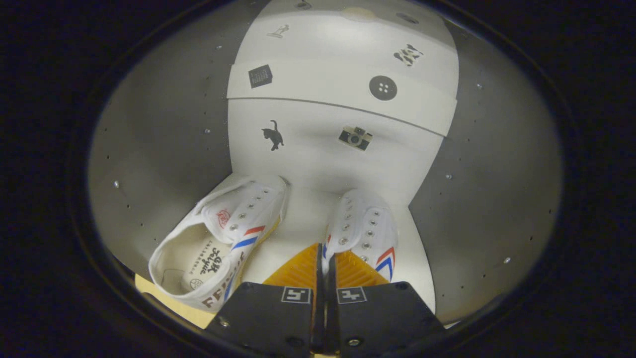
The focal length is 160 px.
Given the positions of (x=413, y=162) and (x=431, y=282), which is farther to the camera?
(x=413, y=162)

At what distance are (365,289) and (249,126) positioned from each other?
0.25 m

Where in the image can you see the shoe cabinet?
[164,149]

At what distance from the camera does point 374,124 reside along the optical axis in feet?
0.61

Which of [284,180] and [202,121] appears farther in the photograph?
[284,180]

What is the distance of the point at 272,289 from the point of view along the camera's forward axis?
2.63 inches

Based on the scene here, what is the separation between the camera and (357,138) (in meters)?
0.20

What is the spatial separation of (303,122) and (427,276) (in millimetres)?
276

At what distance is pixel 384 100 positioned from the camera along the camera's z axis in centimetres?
16.4

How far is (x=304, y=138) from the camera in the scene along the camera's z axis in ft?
0.69

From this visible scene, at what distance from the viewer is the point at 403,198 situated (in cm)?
24.8

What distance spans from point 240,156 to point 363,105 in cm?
20.9

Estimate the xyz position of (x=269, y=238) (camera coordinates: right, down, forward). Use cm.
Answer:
(-6.8, 7.7, 18.6)

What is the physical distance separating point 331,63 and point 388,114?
103 mm

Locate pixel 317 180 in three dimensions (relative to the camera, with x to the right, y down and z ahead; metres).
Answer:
(-0.010, -0.009, 0.250)

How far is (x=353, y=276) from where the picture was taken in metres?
0.09

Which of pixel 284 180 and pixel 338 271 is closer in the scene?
pixel 338 271

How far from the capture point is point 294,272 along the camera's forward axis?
0.10 m
